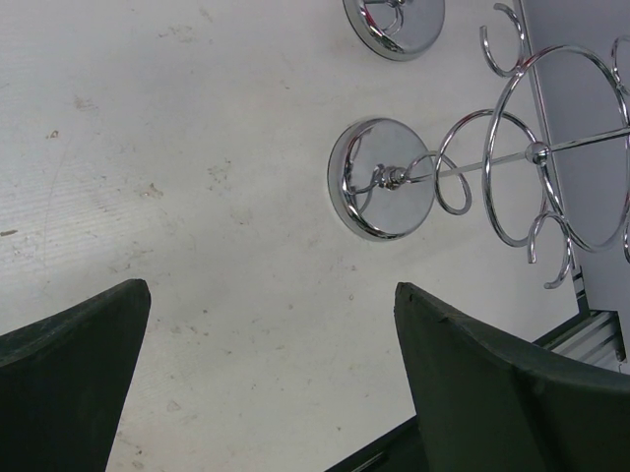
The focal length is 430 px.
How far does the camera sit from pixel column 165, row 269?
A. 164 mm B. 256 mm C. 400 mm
C. 400 mm
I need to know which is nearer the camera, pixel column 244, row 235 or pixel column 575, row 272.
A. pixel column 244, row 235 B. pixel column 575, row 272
A. pixel column 244, row 235
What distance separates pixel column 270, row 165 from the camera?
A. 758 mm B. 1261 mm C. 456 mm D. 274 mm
C. 456 mm
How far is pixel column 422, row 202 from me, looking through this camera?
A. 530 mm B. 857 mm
A. 530 mm
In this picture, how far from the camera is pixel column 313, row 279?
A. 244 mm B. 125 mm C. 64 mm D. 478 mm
D. 478 mm
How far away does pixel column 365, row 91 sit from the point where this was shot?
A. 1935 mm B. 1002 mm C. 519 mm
C. 519 mm
